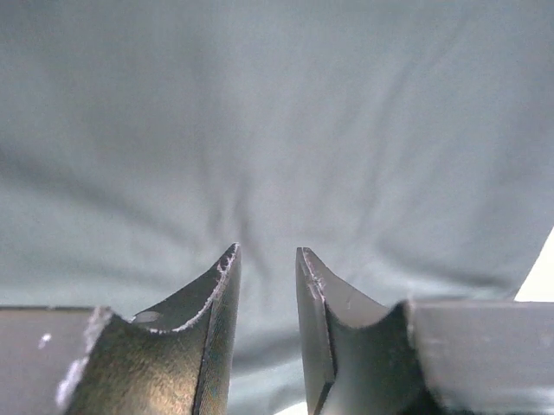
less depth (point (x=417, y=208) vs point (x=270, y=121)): point (x=270, y=121)
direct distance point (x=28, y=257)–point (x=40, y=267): 0.8 cm
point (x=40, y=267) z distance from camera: 17.7 cm
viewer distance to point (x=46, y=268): 17.8 cm
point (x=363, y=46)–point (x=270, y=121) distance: 6.7 cm
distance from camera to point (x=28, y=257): 17.2 cm
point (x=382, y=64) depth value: 19.8 cm
